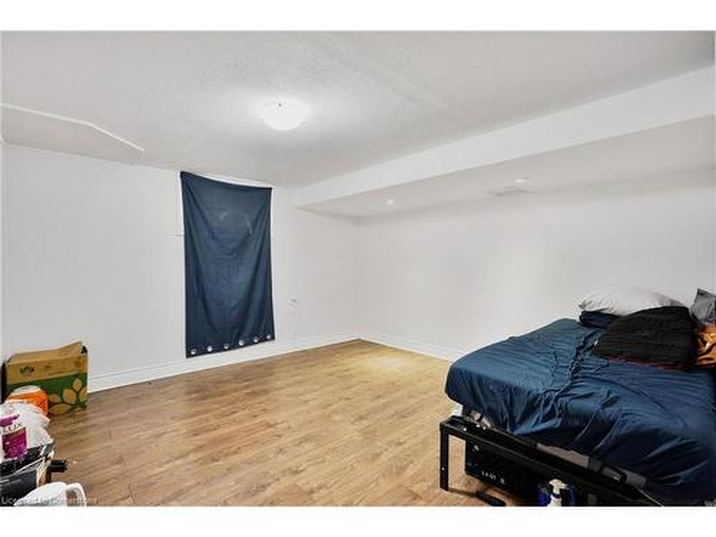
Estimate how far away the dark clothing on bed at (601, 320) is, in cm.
269.6
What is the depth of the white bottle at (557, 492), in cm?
145.0
